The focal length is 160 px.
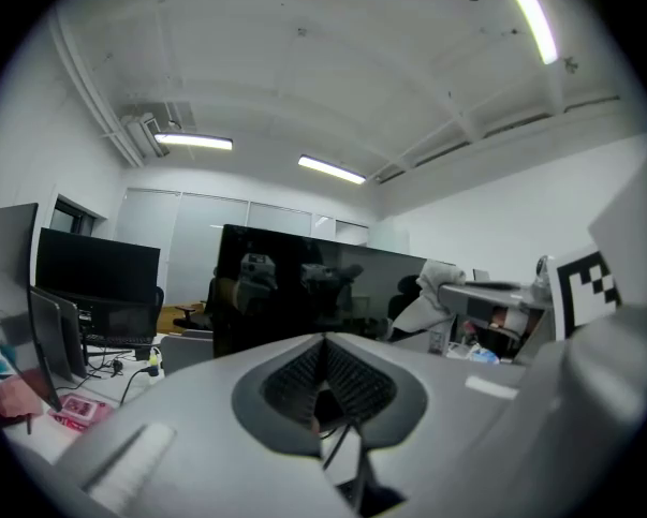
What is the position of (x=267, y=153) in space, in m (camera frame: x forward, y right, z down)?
(2.662, -1.063, -2.026)

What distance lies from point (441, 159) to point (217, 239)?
13.500 ft

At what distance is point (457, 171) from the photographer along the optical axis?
6.713ft

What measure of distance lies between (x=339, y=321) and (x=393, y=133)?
10.642 ft

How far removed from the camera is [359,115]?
6.443 ft

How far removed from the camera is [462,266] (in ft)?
6.417

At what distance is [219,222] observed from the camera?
88.34 inches

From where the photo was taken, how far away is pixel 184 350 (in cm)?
24.7

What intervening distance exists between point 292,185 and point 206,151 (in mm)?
1728

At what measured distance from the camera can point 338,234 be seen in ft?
10.612

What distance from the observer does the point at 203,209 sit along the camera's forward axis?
2138mm

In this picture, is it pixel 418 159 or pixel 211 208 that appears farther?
pixel 418 159

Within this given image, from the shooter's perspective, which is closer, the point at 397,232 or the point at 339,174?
the point at 339,174

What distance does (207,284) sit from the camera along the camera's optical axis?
6.899 ft

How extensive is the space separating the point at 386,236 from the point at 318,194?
1594 mm

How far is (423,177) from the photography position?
2.681 meters

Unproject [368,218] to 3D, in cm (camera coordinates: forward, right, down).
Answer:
(359.7, 104.4, -94.2)

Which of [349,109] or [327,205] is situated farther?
[327,205]

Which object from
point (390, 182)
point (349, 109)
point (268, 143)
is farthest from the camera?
point (390, 182)

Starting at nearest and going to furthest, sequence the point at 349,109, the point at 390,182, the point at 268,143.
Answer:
1. the point at 349,109
2. the point at 268,143
3. the point at 390,182

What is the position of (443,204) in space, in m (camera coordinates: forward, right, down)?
(2.294, 2.034, -0.914)

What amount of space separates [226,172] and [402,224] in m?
3.458

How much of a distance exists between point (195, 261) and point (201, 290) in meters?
0.449
